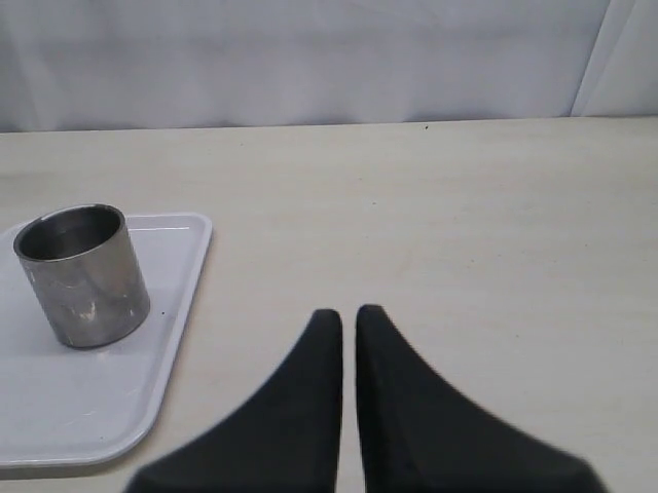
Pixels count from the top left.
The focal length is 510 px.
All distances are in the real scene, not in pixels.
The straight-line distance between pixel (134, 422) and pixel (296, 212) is 26.2 cm.
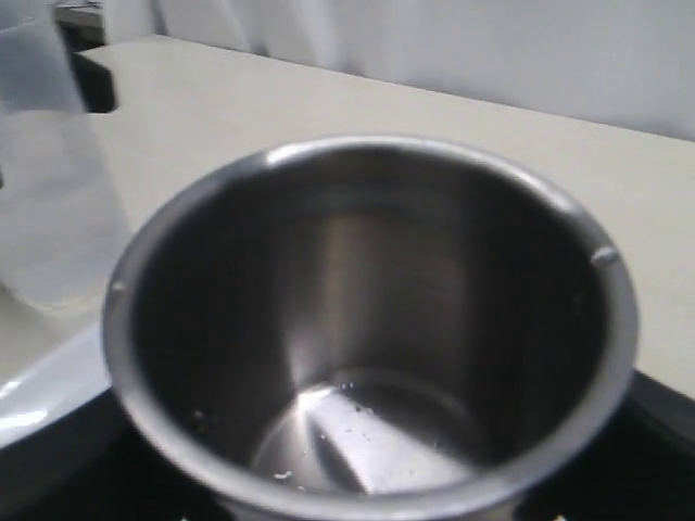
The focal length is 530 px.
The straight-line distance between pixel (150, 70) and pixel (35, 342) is 47.4 cm.
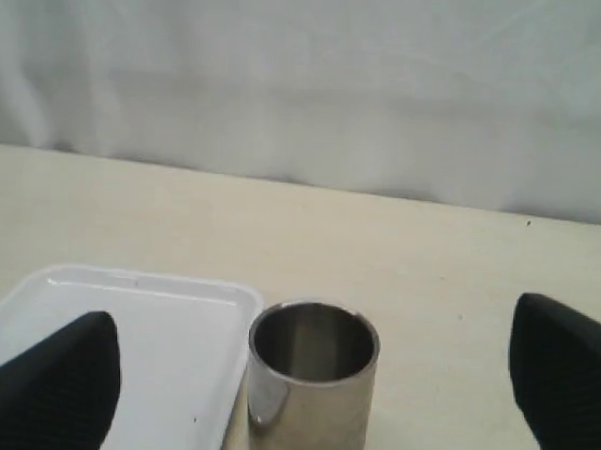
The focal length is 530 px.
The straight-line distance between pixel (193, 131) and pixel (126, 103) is 9.4 cm.
